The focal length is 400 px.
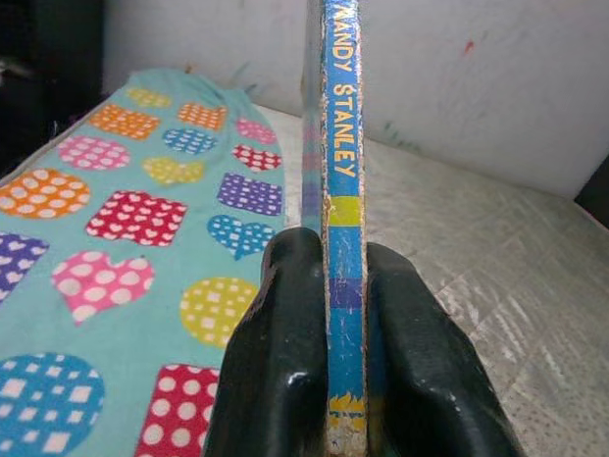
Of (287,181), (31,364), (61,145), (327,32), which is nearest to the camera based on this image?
(327,32)

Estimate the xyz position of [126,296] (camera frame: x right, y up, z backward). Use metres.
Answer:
(-0.232, -0.089, -0.521)

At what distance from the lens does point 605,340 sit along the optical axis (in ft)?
2.609

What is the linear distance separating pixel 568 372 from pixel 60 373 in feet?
2.497

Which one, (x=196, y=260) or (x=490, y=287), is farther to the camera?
(x=490, y=287)

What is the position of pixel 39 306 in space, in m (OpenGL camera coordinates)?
(-0.312, -0.092, -0.472)

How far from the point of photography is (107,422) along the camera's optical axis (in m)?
0.393

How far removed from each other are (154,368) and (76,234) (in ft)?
0.842

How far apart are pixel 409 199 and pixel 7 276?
871 mm

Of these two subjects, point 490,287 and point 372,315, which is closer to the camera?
point 372,315

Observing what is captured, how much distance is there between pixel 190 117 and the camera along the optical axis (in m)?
1.016

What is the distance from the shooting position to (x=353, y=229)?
7.6 cm

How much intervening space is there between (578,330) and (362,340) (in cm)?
92.2

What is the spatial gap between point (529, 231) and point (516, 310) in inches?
17.93

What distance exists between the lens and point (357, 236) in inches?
2.97

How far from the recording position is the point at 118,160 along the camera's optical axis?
76.9 cm

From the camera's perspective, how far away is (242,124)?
3.570 ft

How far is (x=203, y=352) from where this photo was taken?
0.487 metres

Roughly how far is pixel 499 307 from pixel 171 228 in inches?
24.84

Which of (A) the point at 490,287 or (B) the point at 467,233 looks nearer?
(A) the point at 490,287

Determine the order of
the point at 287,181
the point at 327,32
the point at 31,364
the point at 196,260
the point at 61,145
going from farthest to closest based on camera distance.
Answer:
1. the point at 287,181
2. the point at 61,145
3. the point at 196,260
4. the point at 31,364
5. the point at 327,32

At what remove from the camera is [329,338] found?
0.068m

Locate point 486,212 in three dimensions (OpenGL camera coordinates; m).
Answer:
(0.539, 0.047, -1.161)
